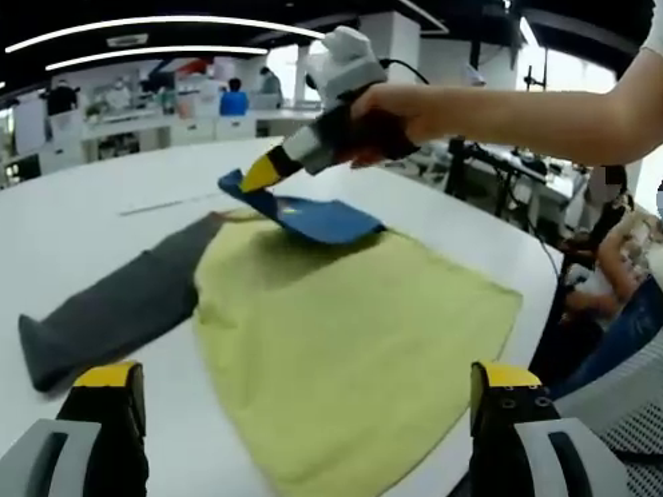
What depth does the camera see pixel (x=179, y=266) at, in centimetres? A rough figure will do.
It's 31 centimetres away.

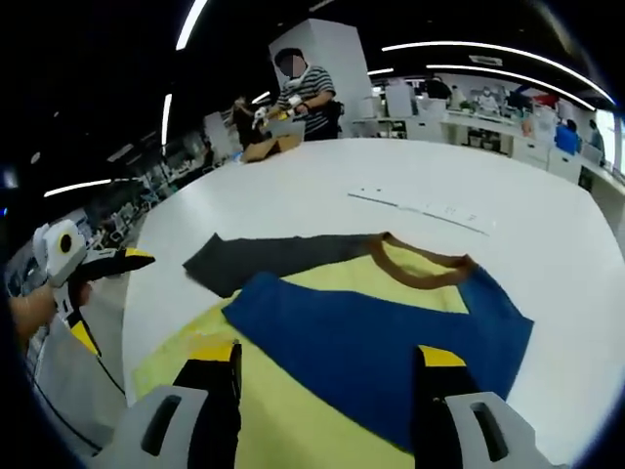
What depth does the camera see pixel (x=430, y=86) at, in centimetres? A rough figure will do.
It's 310 centimetres away.

